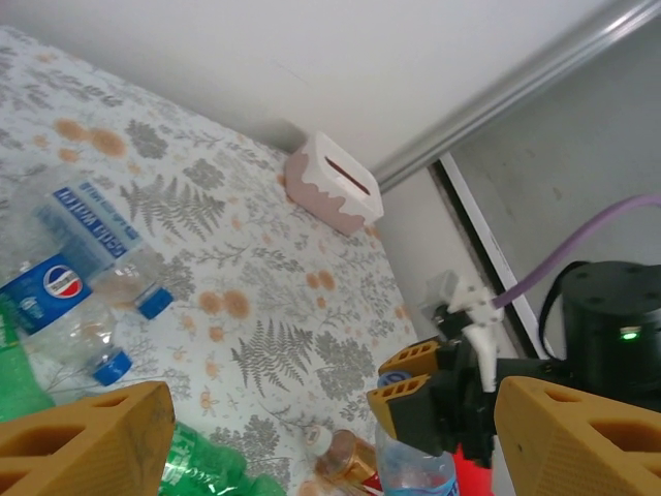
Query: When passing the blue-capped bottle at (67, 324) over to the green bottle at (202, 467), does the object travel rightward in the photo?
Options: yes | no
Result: yes
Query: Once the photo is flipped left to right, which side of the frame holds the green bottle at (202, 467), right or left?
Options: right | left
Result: right
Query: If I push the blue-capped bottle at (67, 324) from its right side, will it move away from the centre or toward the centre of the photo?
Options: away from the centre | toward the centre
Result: away from the centre
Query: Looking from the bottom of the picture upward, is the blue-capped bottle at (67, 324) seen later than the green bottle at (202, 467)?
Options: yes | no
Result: yes
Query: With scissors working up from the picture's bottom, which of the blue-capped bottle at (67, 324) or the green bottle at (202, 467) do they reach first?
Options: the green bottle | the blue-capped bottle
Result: the green bottle
